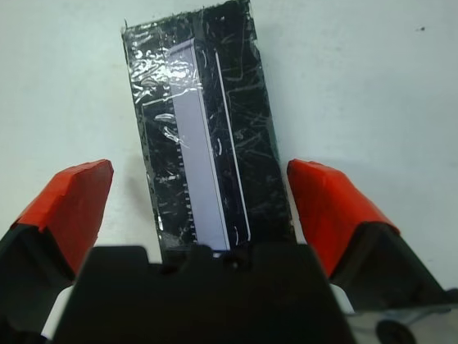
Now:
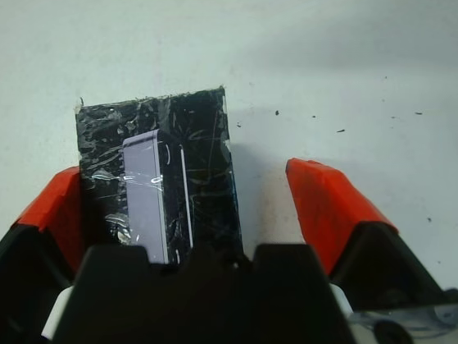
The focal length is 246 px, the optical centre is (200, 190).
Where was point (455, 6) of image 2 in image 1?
out of view
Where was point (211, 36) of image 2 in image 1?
out of view
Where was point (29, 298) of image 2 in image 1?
on the gripper
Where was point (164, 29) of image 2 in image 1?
out of view
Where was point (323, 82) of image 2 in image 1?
out of view
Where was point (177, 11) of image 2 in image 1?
out of view
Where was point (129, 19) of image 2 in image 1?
out of view
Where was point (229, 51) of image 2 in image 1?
out of view
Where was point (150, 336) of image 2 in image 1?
on the gripper
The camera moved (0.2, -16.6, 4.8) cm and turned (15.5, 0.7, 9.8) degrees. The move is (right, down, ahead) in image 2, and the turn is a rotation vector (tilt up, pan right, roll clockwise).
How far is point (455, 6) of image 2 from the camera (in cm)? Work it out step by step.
In image 1: out of view, so can't triangulate
Estimated depth ≈ 12.4 cm
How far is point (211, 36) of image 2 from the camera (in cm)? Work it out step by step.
In image 1: out of view, so can't triangulate
Estimated depth ≈ 13.9 cm
